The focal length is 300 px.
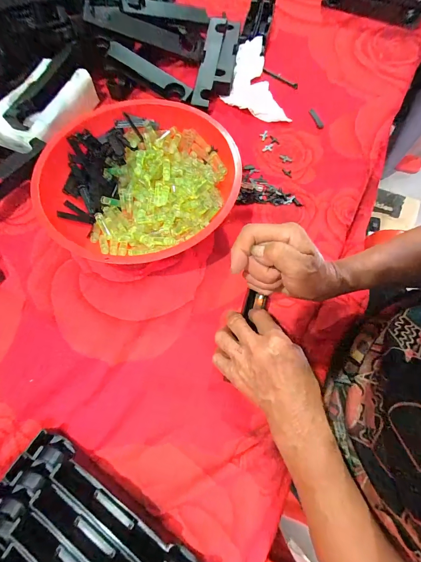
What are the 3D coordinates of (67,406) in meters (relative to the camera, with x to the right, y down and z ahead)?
(-0.150, 0.131, 0.316)

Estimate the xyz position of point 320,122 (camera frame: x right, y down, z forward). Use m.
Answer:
(0.182, -0.263, 0.492)

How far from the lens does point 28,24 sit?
469mm

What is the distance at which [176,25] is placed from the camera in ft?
1.781

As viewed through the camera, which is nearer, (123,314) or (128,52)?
(123,314)

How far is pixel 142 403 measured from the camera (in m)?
0.315

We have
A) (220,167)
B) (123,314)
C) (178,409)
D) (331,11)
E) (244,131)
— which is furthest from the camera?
(331,11)

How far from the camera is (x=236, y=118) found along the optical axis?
50.3 centimetres

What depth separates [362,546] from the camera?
0.786 ft

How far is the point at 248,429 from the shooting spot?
305 mm

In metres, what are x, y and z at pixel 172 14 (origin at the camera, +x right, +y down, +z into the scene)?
(-0.068, -0.476, 0.528)

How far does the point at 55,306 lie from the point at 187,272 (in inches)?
6.53

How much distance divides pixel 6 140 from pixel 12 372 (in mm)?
341

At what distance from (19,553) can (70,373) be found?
0.147 metres

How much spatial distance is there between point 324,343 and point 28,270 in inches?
15.28

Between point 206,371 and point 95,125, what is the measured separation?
14.29 inches

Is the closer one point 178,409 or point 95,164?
point 178,409

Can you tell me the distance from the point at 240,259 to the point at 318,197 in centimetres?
22.1

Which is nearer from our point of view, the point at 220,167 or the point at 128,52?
the point at 220,167

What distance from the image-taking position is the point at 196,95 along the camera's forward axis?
0.508m

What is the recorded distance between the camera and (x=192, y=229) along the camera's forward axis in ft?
1.238

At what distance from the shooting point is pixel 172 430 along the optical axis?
30.5cm

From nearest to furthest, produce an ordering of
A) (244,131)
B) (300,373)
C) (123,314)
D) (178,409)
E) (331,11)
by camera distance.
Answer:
(300,373) → (178,409) → (123,314) → (244,131) → (331,11)
